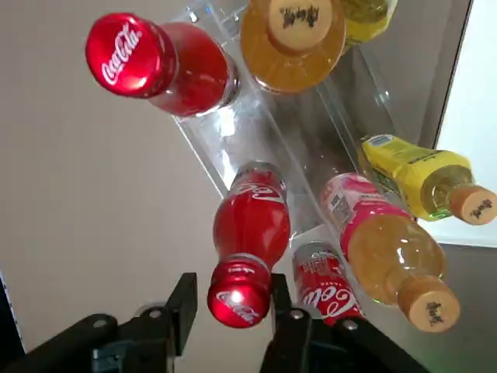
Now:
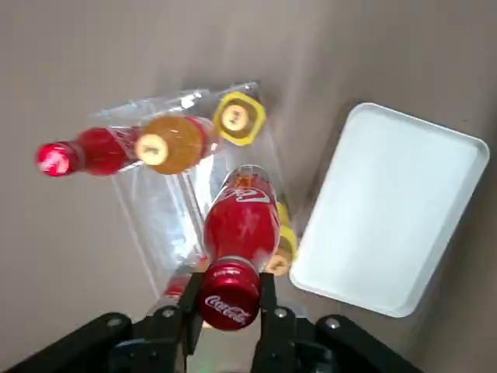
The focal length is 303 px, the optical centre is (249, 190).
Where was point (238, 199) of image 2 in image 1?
moved
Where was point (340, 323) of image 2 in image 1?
on the gripper
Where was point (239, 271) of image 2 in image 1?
moved
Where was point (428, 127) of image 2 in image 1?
out of view
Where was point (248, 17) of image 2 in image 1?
out of view
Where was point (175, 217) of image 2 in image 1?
hidden
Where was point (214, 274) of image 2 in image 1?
moved
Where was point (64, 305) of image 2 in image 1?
hidden
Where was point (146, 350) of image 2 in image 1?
on the gripper
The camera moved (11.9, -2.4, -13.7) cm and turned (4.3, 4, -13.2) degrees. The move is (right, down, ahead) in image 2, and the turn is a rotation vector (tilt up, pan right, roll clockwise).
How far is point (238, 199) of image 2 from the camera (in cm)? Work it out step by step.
Match in image 1: it moved, so can't triangulate
Depth ≈ 19.5 cm
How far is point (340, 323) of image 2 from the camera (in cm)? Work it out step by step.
Match in image 1: it moves with the camera, so can't triangulate
Depth ≈ 10.0 cm
